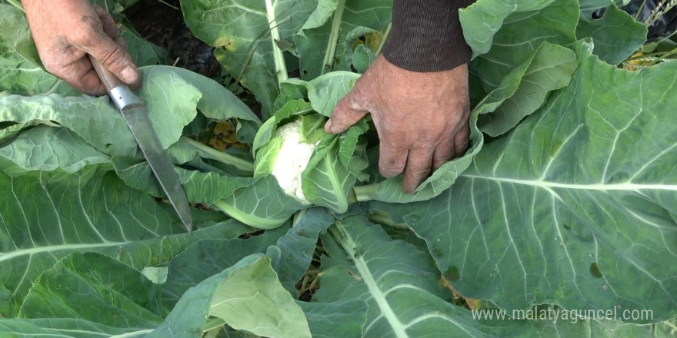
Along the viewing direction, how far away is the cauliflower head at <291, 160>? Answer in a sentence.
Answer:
Looking through the camera, the cauliflower head at <291, 160> is about 0.669 metres away.
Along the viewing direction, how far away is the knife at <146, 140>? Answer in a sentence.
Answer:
Looking through the camera, the knife at <146, 140> is about 0.648 metres away.
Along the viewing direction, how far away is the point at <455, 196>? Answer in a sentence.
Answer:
Looking through the camera, the point at <455, 196> is about 0.667 metres away.
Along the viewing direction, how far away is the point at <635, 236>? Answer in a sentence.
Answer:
Looking through the camera, the point at <635, 236> is about 0.563 metres away.
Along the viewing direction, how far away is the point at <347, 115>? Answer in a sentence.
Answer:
Looking through the camera, the point at <347, 115> is about 0.614 metres away.
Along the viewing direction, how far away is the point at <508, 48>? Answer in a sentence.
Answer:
Looking through the camera, the point at <508, 48> is about 0.629 metres away.
